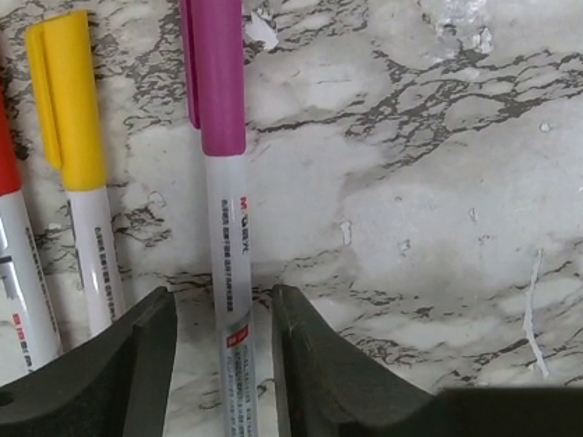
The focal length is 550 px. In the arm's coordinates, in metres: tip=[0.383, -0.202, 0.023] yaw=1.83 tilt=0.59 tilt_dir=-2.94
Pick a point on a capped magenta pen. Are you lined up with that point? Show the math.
Capped magenta pen: pixel (216, 83)
Going straight down, the gripper lands at: (222, 297)
Gap right in the picture ≈ -0.001 m
Gap up in the picture ≈ 0.056 m
Picture right, in the arm's axes = (cos(yaw), sin(yaw)) = (cos(1.83), sin(1.83)) = (-0.256, 0.967)
Picture up, in the arm's axes = (-sin(yaw), cos(yaw)) = (-0.967, -0.256)
Move = gap right × picture right + gap up × picture up = -0.001 × (-0.256, 0.967) + 0.056 × (-0.967, -0.256) = (-0.054, -0.015) m
Target = tip + move = (0.383, -0.202) + (-0.054, -0.015) = (0.329, -0.217) m
Length of the move = √((-0.054)² + (-0.015)²) = 0.056 m
Lined up (within 0.02 m)? 0.056 ≥ 0.02, so no
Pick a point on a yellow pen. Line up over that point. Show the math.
Yellow pen: pixel (70, 124)
Going straight down, the gripper lands at: (222, 297)
Gap right in the picture ≈ -0.035 m
Gap up in the picture ≈ 0.047 m
Picture right, in the arm's axes = (cos(yaw), sin(yaw)) = (cos(1.83), sin(1.83)) = (-0.256, 0.967)
Picture up, in the arm's axes = (-sin(yaw), cos(yaw)) = (-0.967, -0.256)
Move = gap right × picture right + gap up × picture up = -0.035 × (-0.256, 0.967) + 0.047 × (-0.967, -0.256) = (-0.036, -0.046) m
Target = tip + move = (0.383, -0.202) + (-0.036, -0.046) = (0.347, -0.248) m
Length of the move = √((-0.036)² + (-0.046)²) = 0.058 m
Lined up already (within 0.02 m)? 0.058 ≥ 0.02, so no
